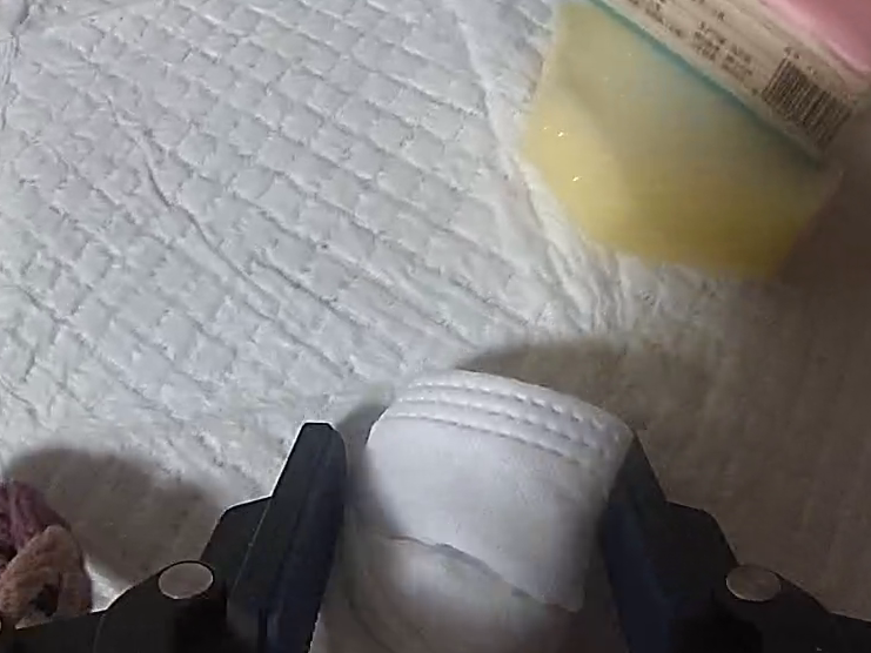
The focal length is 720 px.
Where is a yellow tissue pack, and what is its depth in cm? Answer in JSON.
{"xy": [647, 153], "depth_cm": 12.6}
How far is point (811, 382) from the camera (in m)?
0.135
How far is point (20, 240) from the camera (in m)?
0.142
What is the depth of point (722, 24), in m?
0.119
